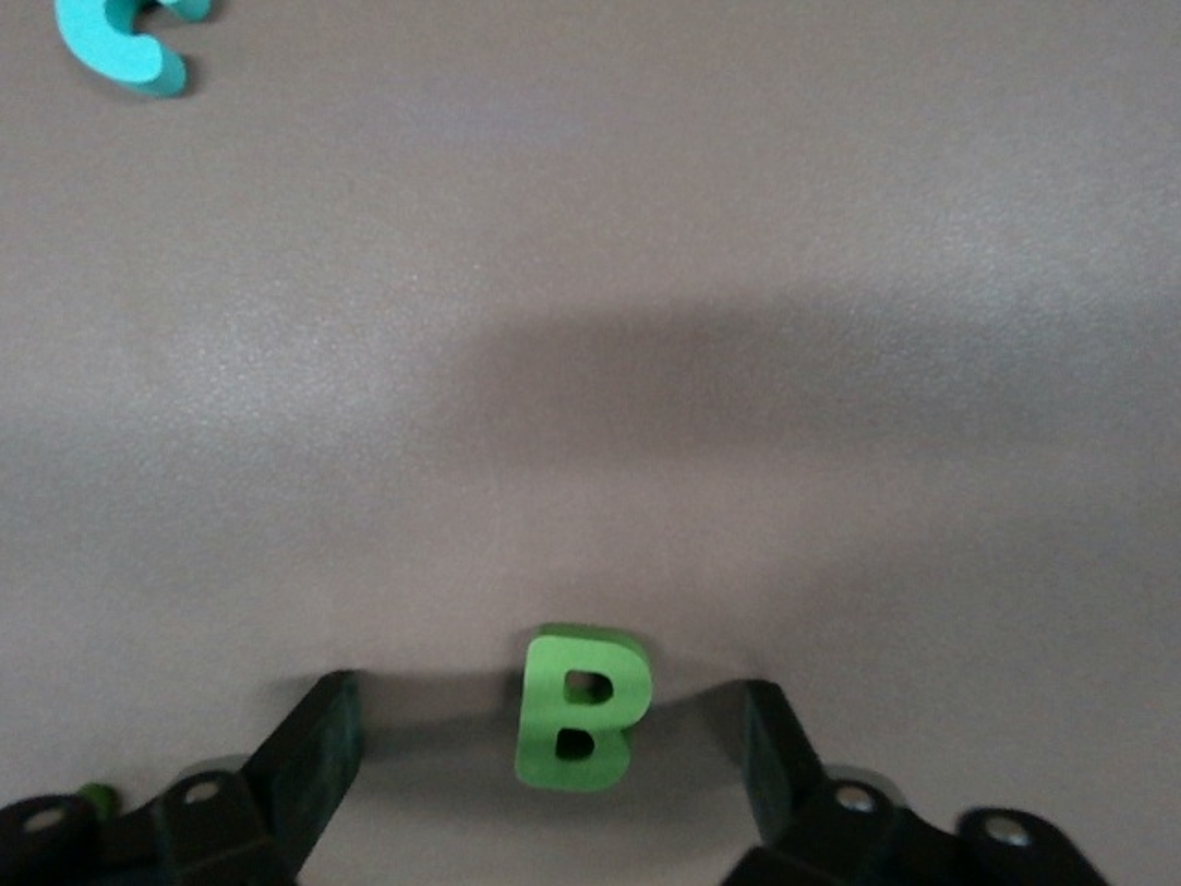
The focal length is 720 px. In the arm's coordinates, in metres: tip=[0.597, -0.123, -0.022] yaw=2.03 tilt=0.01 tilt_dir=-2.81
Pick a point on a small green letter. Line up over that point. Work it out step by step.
Small green letter: pixel (587, 674)
Going straight down, the gripper lands at: (551, 721)
Offset right in the image ≈ 0.009 m
Offset up in the image ≈ 0.019 m
Image right, in the arm's axes = (cos(yaw), sin(yaw)) = (cos(2.03), sin(2.03)) = (-0.443, 0.896)
Image up, in the arm's axes = (-sin(yaw), cos(yaw)) = (-0.896, -0.443)
Move = offset right · image right + offset up · image up = 0.009 · (-0.443, 0.896) + 0.019 · (-0.896, -0.443) = (-0.021, 0.000) m
Target = tip + move = (0.597, -0.123) + (-0.021, 0.000) = (0.576, -0.123) m
Distance to move = √((-0.021)² + 0.000²) = 0.021 m
Lined up to begin with (within 0.02 m)? 0.021 ≥ 0.02, so no
